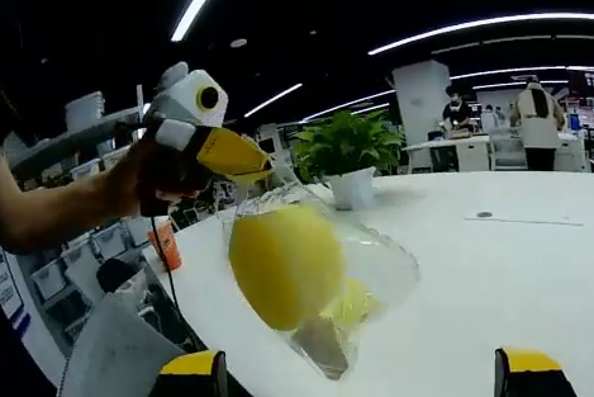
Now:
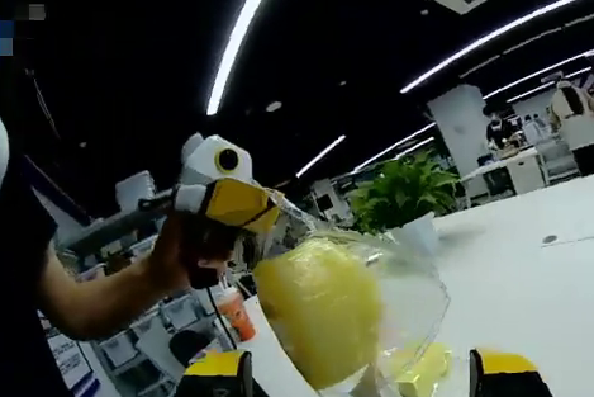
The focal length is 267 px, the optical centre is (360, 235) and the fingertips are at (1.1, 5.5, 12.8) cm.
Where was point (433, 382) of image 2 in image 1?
[358, 323]
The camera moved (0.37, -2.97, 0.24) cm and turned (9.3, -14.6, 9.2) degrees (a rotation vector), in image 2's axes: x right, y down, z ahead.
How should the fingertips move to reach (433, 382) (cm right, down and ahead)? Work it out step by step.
In image 1: (358, 323)
Lens distortion: too large to triangulate
Estimated depth ≈ 29.6 cm
Right of the camera ≈ 9.3 cm
Down from the camera ≈ 18.7 cm
Offset = (right, down, depth) − fingertips = (9.3, 18.7, 29.6) − (1.1, 5.5, 12.8) = (8.2, 13.2, 16.8) cm
Between the fingers? no
